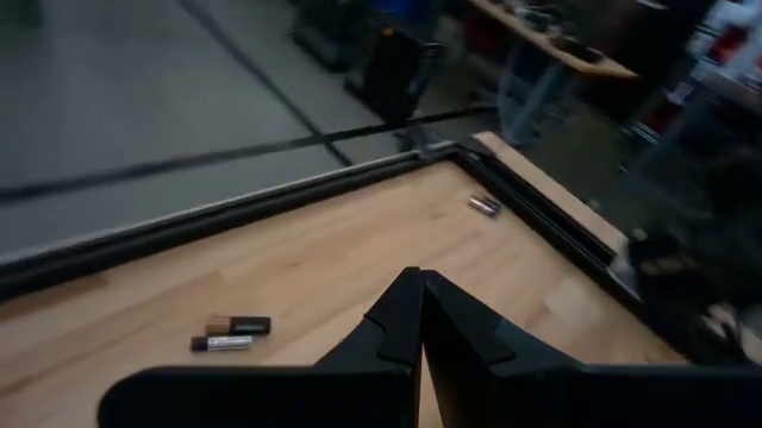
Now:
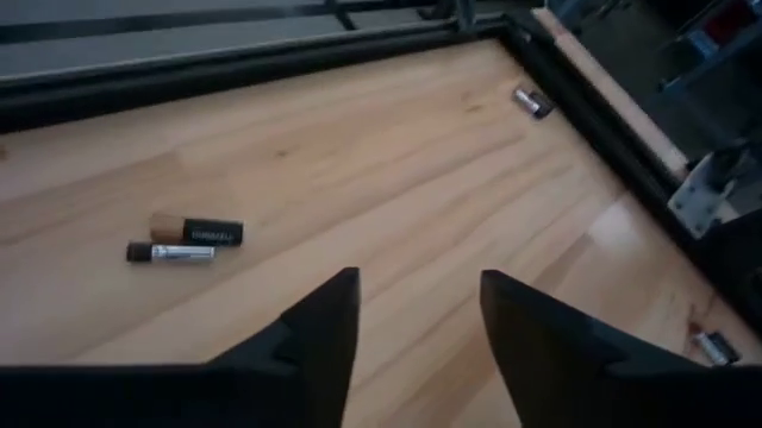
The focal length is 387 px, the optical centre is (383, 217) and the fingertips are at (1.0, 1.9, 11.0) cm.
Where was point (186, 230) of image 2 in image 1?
[232, 325]
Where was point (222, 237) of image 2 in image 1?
[257, 328]
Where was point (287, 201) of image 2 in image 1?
[301, 299]
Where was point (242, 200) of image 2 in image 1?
[268, 301]
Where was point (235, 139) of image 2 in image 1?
[260, 257]
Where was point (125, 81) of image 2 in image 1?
[185, 224]
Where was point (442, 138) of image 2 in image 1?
[415, 241]
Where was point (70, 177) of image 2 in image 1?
[150, 294]
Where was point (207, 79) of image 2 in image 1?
[235, 218]
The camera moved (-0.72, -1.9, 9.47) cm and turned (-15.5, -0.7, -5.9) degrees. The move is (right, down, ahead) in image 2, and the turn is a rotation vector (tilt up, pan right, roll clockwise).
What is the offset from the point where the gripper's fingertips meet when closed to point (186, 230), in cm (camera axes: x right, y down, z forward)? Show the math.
Match in image 1: (232, 325)
Lens distortion: small
Without the rotation = (232, 325) rotated by (15.5, 0.7, 5.9) degrees = (237, 202)
Shift in x = 237 − 186 = 51 px
Pixels from centre = 237 − 383 = -146 px
Depth = (focal length × move right − pixels from centre × move ahead) / shift = (387 × (-0.72) − (-146) × 9.47) / 51 = (-278.64 − (-1382.62)) / 51 = 1103.98 / 51 = 21.6 cm
Right of the camera = (x − centre x) × depth / focal length = (186 − 383) × 21.6 / 387 = -11.0 cm
Down from the camera = (y − centre y) × depth / focal length = (230 − 217) × 21.6 / 387 = 0.7 cm
Offset = (right, down, depth) − fingertips = (-11.0, 0.7, 21.6) − (1.0, 1.9, 11.0) = (-12.0, -1.2, 10.6) cm
Between the fingers? no
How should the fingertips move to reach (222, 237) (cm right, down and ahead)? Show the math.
Match in image 1: (257, 328)
Lens distortion: small
Without the rotation = (257, 328) rotated by (15.5, 0.7, 5.9) degrees = (261, 208)
Shift in x = 261 − 222 = 39 px
Pixels from centre = 261 − 383 = -122 px
Depth = (focal length × move right − pixels from centre × move ahead) / shift = (387 × (-0.72) − (-122) × 9.47) / 39 = (-278.64 − (-1155.34)) / 39 = 876.7 / 39 = 22.5 cm
Right of the camera = (x − centre x) × depth / focal length = (222 − 383) × 22.5 / 387 = -9.4 cm
Down from the camera = (y − centre y) × depth / focal length = (237 − 217) × 22.5 / 387 = 1.2 cm
Offset = (right, down, depth) − fingertips = (-9.4, 1.2, 22.5) − (1.0, 1.9, 11.0) = (-10.4, -0.7, 11.5) cm
Between the fingers? no
